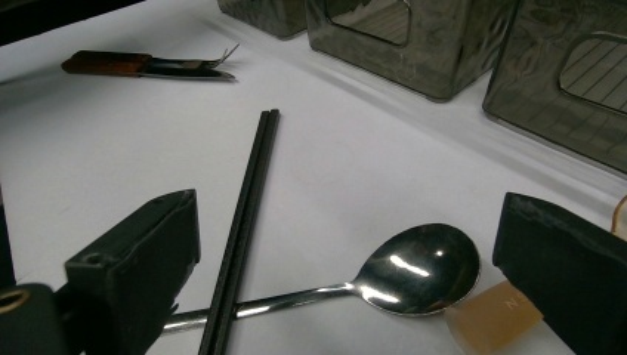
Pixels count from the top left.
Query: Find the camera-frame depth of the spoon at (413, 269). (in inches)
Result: approximately 5.0 inches
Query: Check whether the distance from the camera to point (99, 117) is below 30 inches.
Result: yes
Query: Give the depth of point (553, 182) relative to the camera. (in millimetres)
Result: approximately 166 millimetres
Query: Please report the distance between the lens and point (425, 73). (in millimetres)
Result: approximately 217 millimetres
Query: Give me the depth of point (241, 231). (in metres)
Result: approximately 0.168 metres
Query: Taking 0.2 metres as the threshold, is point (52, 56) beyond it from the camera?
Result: yes
